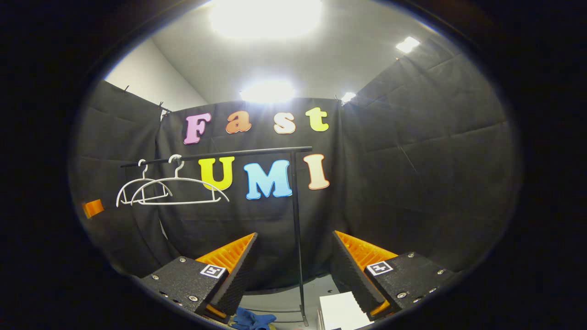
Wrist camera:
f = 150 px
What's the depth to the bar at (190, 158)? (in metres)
0.397 m, roughly.

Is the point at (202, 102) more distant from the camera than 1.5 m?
Yep

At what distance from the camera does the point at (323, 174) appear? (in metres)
Depth: 1.131 m.

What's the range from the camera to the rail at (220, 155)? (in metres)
Around 0.406 m.

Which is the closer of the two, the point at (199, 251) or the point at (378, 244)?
The point at (378, 244) is in front.

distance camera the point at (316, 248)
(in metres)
Looks like 1.045 m.

